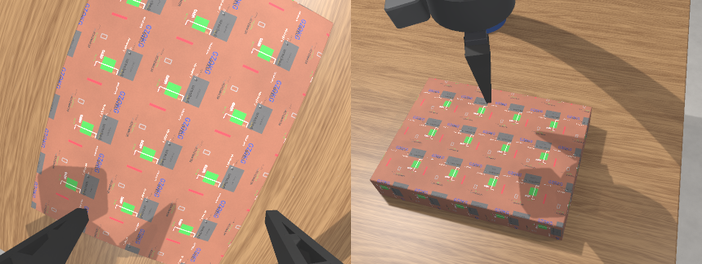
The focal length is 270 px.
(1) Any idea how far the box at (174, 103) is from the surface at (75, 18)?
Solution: 127 millimetres
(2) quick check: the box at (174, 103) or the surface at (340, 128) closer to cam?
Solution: The box at (174, 103)
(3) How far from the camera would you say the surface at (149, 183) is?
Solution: 212 millimetres
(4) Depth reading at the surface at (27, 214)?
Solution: 276 millimetres
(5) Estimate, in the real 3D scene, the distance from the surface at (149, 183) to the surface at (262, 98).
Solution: 109 millimetres
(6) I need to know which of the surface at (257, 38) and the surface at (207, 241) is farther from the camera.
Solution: The surface at (207, 241)
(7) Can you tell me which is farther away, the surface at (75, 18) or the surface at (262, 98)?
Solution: The surface at (75, 18)
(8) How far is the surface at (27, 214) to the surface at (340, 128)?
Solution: 351 millimetres
